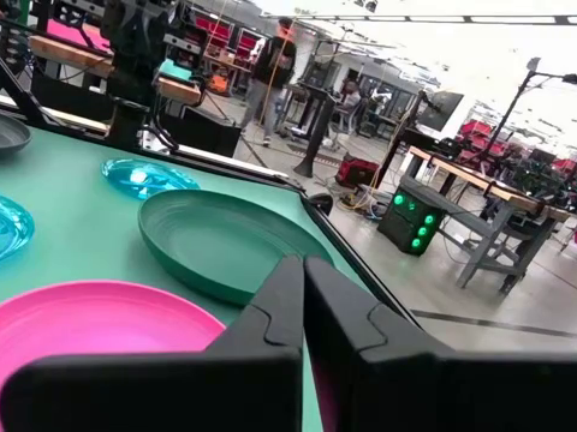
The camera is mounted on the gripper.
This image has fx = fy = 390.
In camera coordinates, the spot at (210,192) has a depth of 57 cm.
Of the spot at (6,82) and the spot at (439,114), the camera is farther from the spot at (439,114).
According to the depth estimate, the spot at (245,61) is 459 cm from the camera.
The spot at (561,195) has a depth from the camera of 314 cm.
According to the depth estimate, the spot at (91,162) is 61 cm from the camera.
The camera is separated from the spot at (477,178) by 320 cm.
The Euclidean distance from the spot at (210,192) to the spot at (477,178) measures 310 cm.
